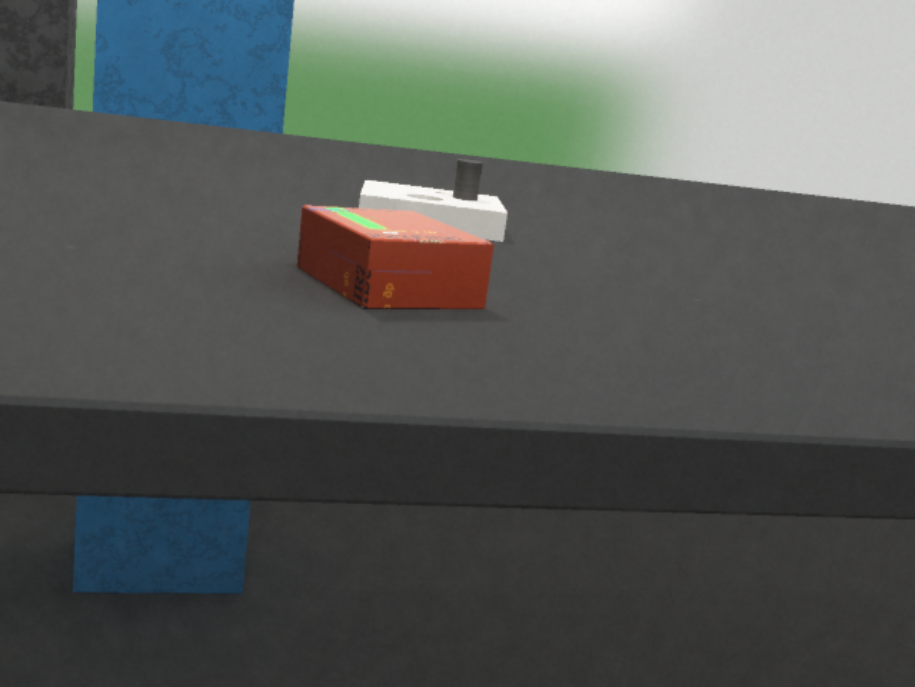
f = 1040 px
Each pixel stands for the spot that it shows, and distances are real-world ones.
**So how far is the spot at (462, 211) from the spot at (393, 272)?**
23.0 centimeters

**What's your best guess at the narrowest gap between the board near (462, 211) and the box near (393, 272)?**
13.2 centimeters

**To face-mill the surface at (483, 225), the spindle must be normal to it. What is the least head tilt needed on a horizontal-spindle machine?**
0 deg

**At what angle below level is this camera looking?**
15 deg

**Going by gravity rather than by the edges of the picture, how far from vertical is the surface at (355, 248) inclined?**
0 deg

